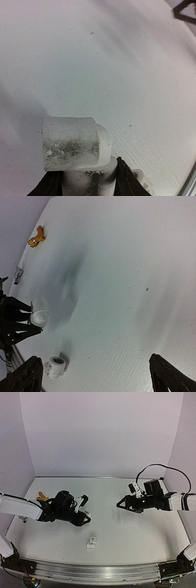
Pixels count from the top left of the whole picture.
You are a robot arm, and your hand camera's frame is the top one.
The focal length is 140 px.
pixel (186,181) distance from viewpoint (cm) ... 22.0
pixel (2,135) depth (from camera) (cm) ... 13.6
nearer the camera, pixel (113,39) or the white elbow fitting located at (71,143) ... white elbow fitting located at (71,143)
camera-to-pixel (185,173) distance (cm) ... 22.5
